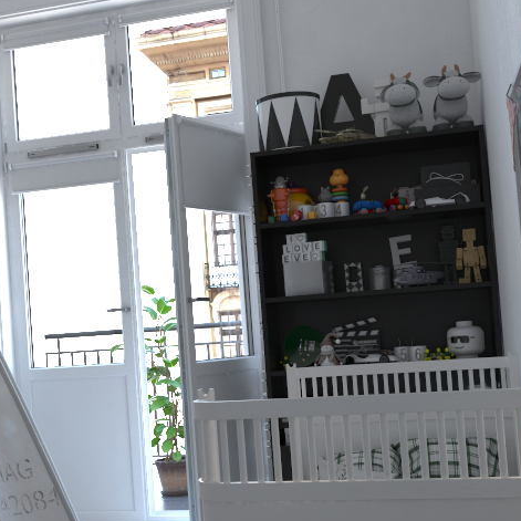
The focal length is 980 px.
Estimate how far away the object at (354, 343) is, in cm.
416.2
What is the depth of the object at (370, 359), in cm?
399.6
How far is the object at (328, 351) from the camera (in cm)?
393.3
